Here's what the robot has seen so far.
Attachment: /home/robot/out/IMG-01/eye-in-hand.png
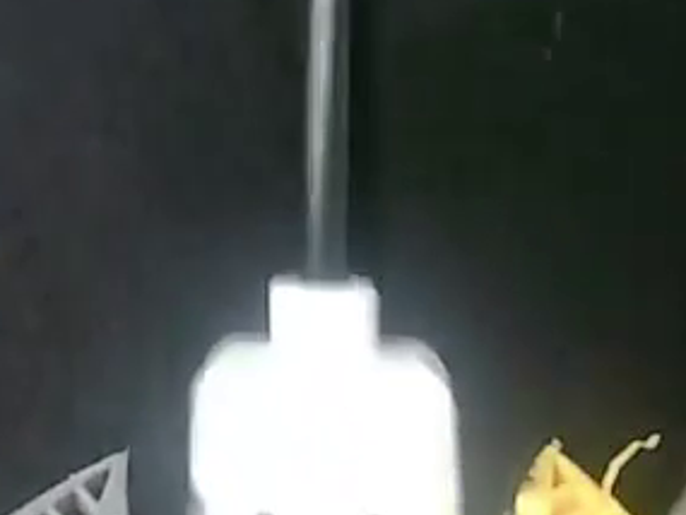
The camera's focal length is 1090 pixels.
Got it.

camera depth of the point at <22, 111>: 0.125 m
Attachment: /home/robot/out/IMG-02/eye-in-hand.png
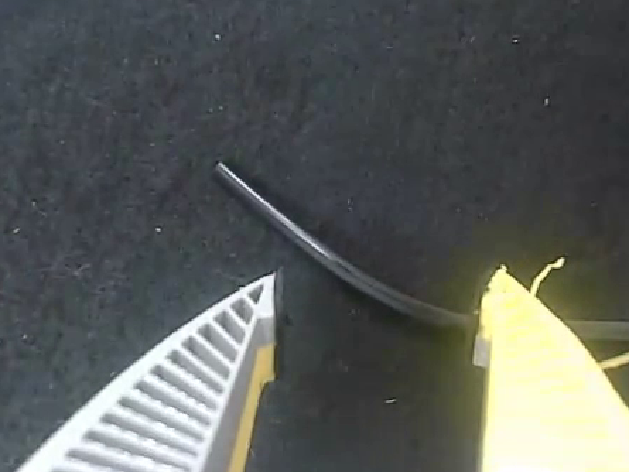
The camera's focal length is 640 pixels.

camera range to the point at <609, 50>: 0.164 m
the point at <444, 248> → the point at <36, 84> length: 0.108 m
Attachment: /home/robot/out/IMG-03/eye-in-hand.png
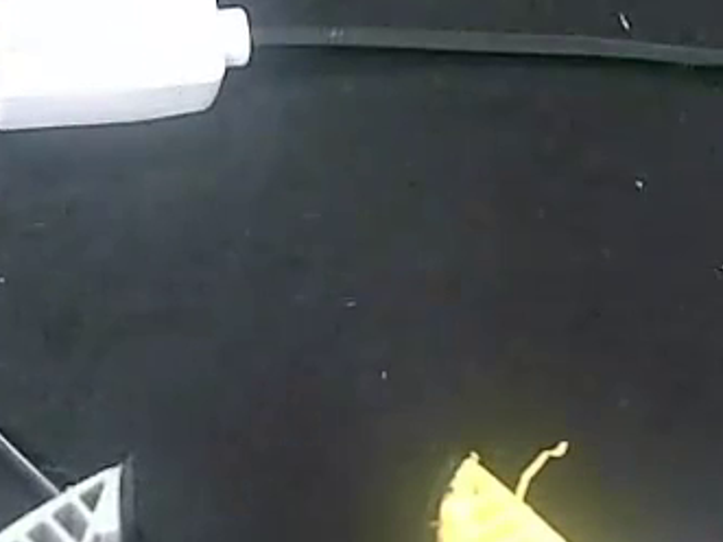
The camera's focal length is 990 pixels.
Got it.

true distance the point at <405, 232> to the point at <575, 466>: 0.064 m
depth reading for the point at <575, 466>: 0.226 m
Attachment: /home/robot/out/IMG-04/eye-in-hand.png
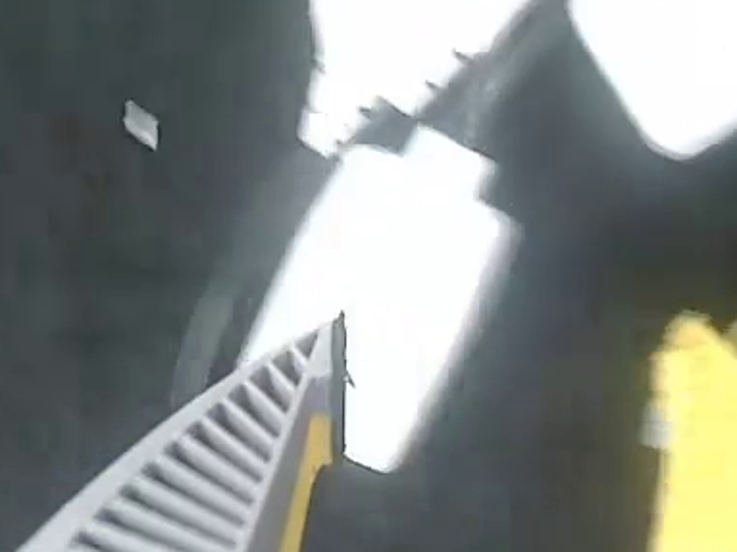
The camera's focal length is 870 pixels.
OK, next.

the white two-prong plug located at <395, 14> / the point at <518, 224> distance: 0.045 m
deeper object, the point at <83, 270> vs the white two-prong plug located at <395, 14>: the point at <83, 270>
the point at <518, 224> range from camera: 0.161 m
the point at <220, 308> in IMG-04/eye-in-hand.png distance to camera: 0.185 m
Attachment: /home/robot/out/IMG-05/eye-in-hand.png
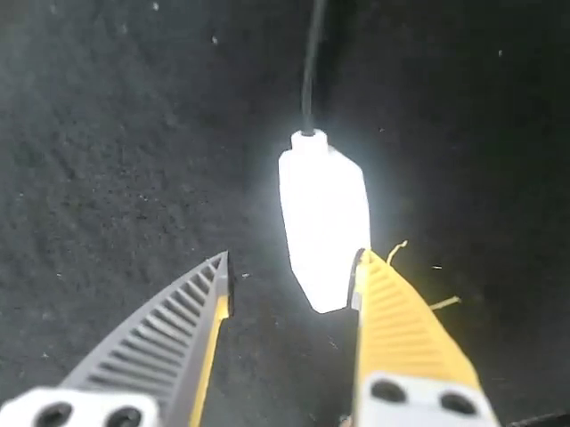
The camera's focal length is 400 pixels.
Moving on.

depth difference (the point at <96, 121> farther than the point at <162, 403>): 0.053 m
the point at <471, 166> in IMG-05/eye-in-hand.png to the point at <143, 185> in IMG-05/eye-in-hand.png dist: 0.112 m
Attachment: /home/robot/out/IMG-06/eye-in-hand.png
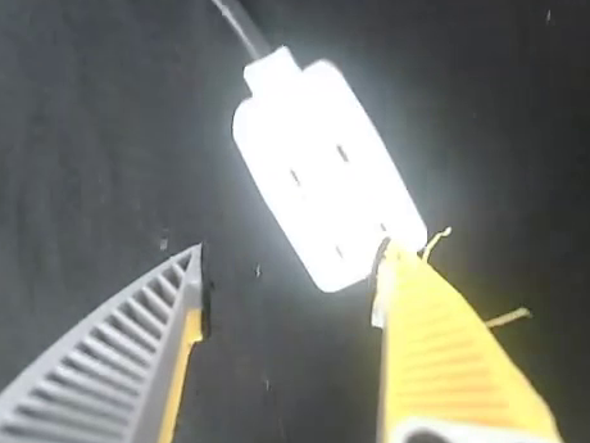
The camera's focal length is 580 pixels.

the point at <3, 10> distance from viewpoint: 0.132 m
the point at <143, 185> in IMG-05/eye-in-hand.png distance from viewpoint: 0.138 m
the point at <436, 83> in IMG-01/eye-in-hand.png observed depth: 0.123 m
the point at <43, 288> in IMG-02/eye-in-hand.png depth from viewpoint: 0.156 m
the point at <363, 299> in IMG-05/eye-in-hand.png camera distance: 0.104 m
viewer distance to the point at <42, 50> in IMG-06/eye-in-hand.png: 0.137 m
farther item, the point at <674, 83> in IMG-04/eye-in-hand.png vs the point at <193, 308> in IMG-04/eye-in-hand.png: the point at <193, 308> in IMG-04/eye-in-hand.png
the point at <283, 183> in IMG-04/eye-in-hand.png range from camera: 0.178 m
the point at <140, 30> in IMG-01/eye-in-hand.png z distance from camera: 0.123 m
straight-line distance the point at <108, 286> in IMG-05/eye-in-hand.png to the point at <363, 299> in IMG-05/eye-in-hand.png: 0.101 m
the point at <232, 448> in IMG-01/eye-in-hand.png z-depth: 0.114 m
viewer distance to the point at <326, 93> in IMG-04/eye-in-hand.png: 0.166 m
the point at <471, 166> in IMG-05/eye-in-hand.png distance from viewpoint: 0.140 m
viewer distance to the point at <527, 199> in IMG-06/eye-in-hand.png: 0.163 m
